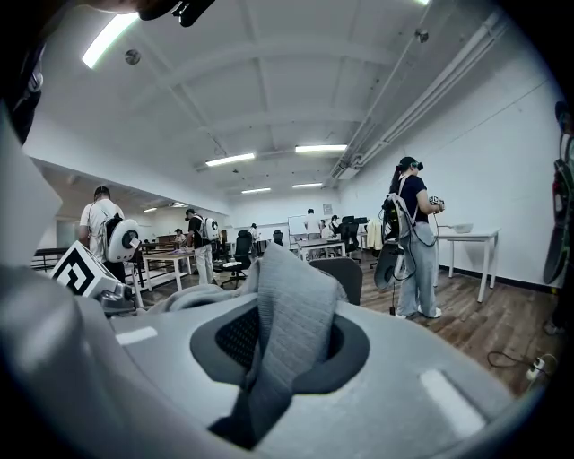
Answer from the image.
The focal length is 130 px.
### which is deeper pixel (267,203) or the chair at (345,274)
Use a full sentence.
Between pixel (267,203) and the chair at (345,274), the object deeper in the scene is pixel (267,203).

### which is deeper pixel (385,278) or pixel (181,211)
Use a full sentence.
Between pixel (385,278) and pixel (181,211), the object deeper in the scene is pixel (181,211).

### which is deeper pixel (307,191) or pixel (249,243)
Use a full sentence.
Between pixel (307,191) and pixel (249,243), the object deeper in the scene is pixel (307,191).

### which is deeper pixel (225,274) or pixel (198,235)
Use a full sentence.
Between pixel (225,274) and pixel (198,235), the object deeper in the scene is pixel (225,274).

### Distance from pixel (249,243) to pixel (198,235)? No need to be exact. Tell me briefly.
Straight-line distance, pixel (198,235) to pixel (249,243): 3 ft.

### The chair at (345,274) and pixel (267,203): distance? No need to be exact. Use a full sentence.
The straight-line distance between the chair at (345,274) and pixel (267,203) is 18 ft.

